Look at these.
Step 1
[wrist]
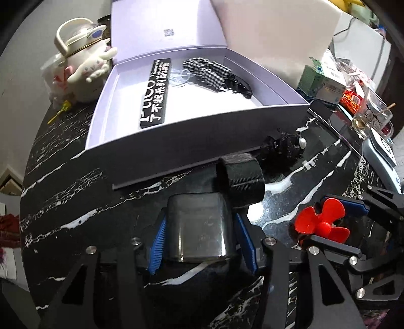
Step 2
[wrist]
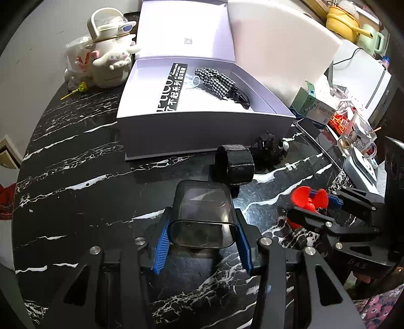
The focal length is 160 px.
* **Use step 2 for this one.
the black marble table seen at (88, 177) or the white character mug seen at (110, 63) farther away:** The white character mug.
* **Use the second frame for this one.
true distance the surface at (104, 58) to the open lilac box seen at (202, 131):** 9.5in.
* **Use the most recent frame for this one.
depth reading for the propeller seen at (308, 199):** 5.6in.
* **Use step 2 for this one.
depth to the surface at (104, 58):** 7.2in.
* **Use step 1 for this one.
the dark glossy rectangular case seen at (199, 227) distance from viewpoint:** 3.5in.
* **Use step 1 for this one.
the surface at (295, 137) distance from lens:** 5.0in.
